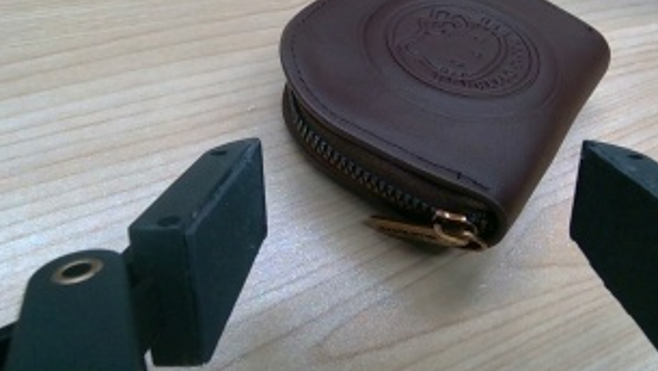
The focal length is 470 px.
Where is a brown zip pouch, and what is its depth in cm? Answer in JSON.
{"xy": [443, 70], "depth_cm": 13.9}
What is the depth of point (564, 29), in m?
0.164
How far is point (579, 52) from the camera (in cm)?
15.8
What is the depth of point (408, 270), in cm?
13.1
